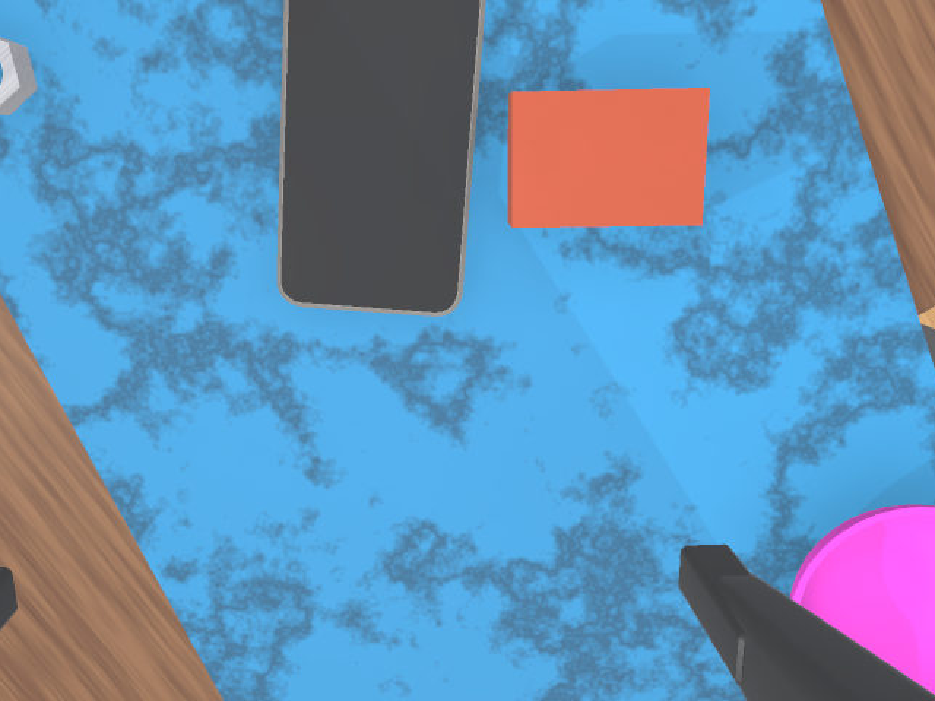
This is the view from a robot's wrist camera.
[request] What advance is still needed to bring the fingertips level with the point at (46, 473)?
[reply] 22.3 cm
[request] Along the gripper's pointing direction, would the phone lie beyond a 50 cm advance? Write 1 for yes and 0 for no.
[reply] 0
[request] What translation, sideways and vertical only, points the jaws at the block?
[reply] right: 7.7 cm and up: 5.5 cm
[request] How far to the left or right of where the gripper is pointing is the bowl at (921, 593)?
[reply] right: 21.6 cm
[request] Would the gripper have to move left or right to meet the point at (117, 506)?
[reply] left
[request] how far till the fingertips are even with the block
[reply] 18.6 cm
